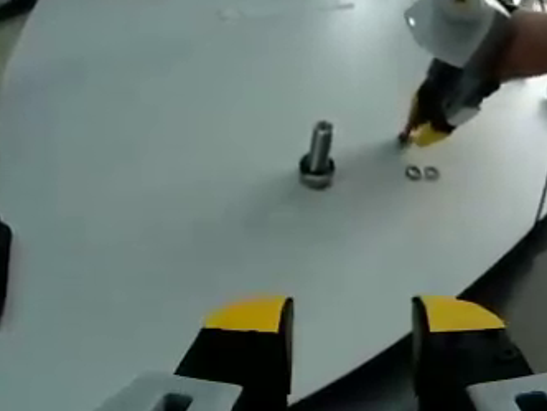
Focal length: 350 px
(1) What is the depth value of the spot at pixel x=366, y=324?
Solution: Roughly 266 millimeters.
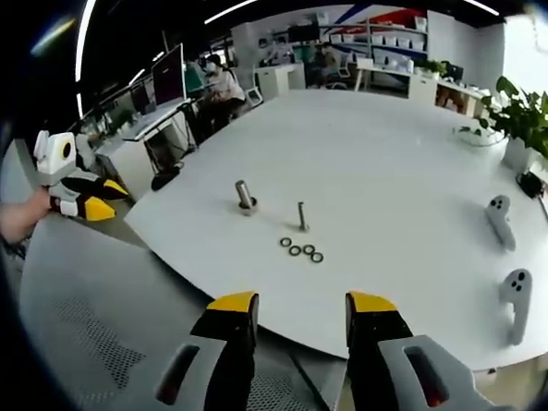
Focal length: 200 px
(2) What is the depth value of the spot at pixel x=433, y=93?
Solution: Roughly 1656 millimeters.
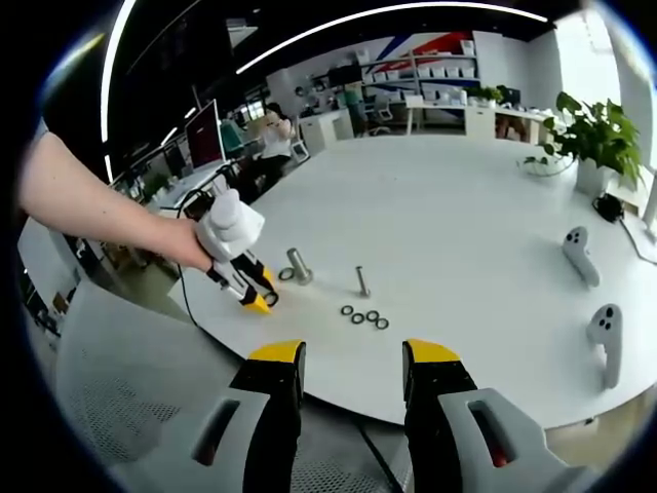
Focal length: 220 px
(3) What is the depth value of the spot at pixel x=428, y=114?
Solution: Roughly 3882 millimeters.
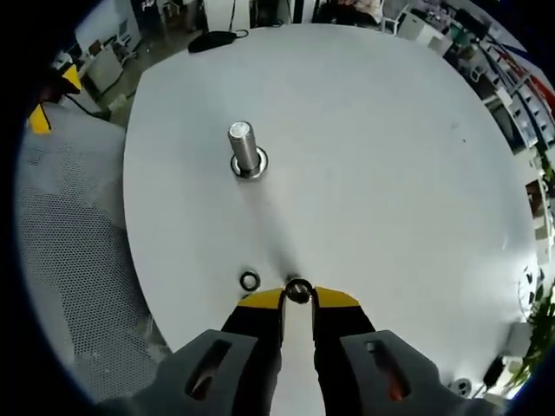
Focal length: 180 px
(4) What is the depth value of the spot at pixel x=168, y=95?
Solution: Roughly 216 millimeters.
